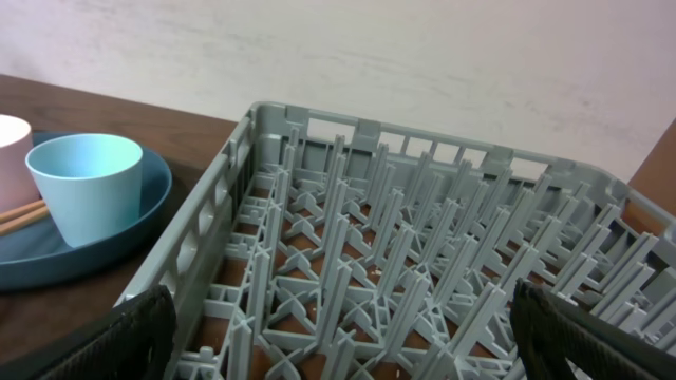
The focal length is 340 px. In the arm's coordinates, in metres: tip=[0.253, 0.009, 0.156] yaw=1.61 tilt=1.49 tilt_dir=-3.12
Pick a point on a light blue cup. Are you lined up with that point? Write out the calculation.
Light blue cup: at (82, 165)
Going straight down, the gripper lands: below the image
Error right in the image ≈ -0.205 m
Error up in the image ≈ 0.198 m
Image right, in the arm's axes = (cos(yaw), sin(yaw)) = (cos(1.61), sin(1.61)) = (-0.039, 0.999)
Image up, in the arm's axes = (-sin(yaw), cos(yaw)) = (-0.999, -0.039)
Move = error right * image right + error up * image up = -0.205 * (-0.039, 0.999) + 0.198 * (-0.999, -0.039) = (-0.190, -0.213) m
Target = tip + move = (0.253, 0.009) + (-0.190, -0.213) = (0.063, -0.204) m
Distance to move = sqrt((-0.190)^2 + (-0.213)^2) = 0.285 m
Lined up (within 0.02 m)? 0.285 >= 0.02, so no
